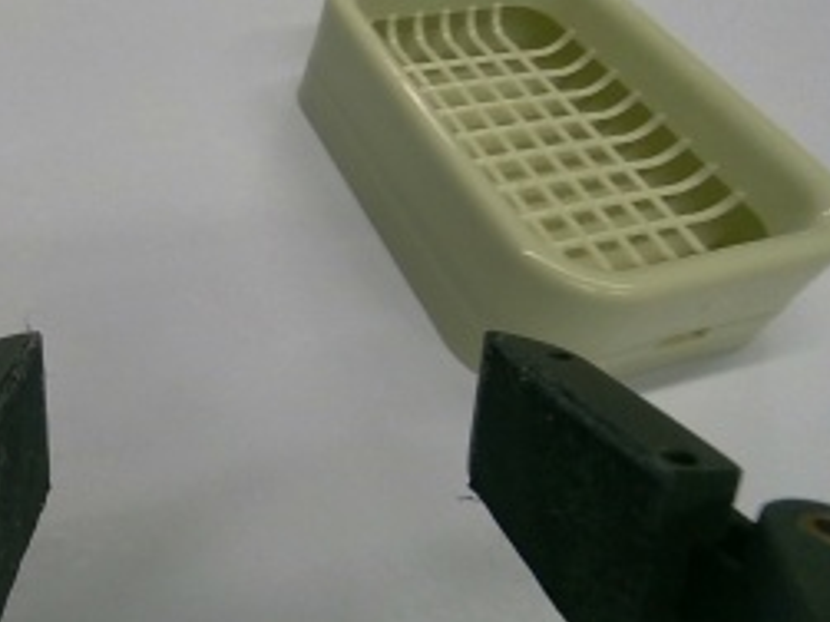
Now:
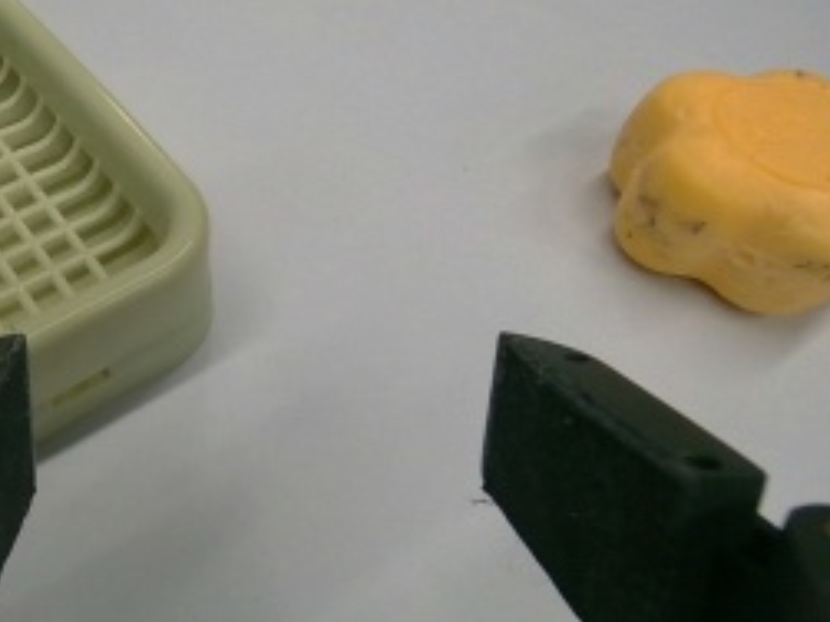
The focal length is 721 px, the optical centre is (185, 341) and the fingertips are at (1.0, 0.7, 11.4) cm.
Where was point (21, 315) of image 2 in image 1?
[622, 256]
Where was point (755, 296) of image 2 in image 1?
out of view
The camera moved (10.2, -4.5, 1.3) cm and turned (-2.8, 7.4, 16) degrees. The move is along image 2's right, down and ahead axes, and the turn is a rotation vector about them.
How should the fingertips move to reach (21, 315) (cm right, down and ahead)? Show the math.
Match in image 1: (622, 256)
Lens distortion: small
With the camera's turn undone = (622, 256) rotated by (2.8, -7.4, -16) degrees = (466, 128)
Parallax in x = 466 - 21 = 445 px
Pixels from centre = 466 - 185 = 281 px
Depth = (focal length * move right - pixels from centre * move ahead) / parallax = (721 * 10.2 - 281 * 1.3) / 445 = (7354.2 - 365.3) / 445 = 6988.9 / 445 = 15.7 cm
Right of the camera = (x - centre x) * depth / focal length = (21 - 185) * 15.7 / 721 = -3.6 cm
Down from the camera = (y - centre y) * depth / focal length = (315 - 341) * 15.7 / 721 = -0.6 cm
From the fingertips = (right, down, depth) - fingertips = (-3.6, -0.6, 15.7) - (1.0, 0.7, 11.4) = (-4.6, -1.3, 4.3) cm
If I closed now, would that point be between the fingertips? no
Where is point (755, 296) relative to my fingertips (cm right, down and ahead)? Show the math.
Match in image 1: out of view, so can't triangulate
Depth: about 17.0 cm
Right of the camera: about 13.6 cm
Down from the camera: about -1.1 cm
From the fingertips = (right, down, depth) - fingertips = (13.6, -1.1, 17.0) - (1.0, 0.7, 11.4) = (12.6, -1.8, 5.6) cm
If I closed now, would that point be between the fingertips? no
